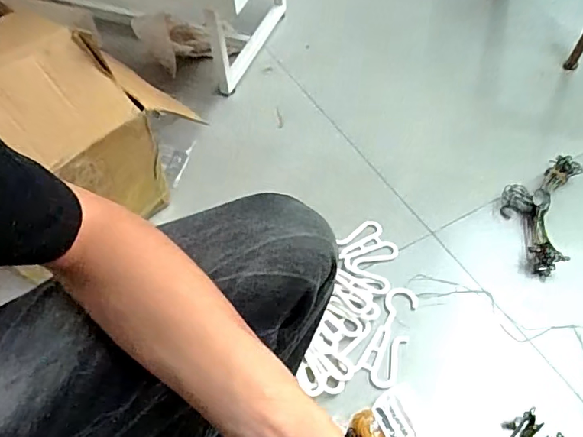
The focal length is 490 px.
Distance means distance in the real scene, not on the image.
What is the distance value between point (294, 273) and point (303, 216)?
0.180ft

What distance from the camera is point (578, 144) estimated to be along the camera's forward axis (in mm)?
1054

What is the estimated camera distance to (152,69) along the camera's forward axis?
52.68 inches

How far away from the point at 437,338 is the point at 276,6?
946 millimetres

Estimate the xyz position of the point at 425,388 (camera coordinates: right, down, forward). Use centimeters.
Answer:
(21.6, 27.4, 75.3)

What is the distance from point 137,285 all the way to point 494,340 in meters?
0.667

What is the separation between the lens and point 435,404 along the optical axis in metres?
0.735

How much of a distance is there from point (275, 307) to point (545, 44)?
1.184m

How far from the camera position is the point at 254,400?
318mm

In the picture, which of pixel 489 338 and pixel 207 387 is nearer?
pixel 207 387

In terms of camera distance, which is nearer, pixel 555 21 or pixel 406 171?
pixel 406 171

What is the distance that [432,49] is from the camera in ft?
4.244

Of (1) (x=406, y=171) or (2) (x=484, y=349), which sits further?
(1) (x=406, y=171)

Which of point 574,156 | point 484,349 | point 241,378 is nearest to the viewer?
point 241,378

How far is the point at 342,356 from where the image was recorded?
796 mm

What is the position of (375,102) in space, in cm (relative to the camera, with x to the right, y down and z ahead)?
(21.9, -28.9, 126.7)

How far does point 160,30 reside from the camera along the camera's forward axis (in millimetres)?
1244

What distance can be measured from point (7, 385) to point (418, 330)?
0.619 metres

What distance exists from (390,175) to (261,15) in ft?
1.754

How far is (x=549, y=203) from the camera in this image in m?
0.942

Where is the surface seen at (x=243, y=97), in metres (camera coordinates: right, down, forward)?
(-0.104, -0.274, 1.190)

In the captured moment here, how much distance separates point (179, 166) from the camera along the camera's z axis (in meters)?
1.064

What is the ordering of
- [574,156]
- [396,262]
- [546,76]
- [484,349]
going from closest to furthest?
1. [484,349]
2. [396,262]
3. [574,156]
4. [546,76]
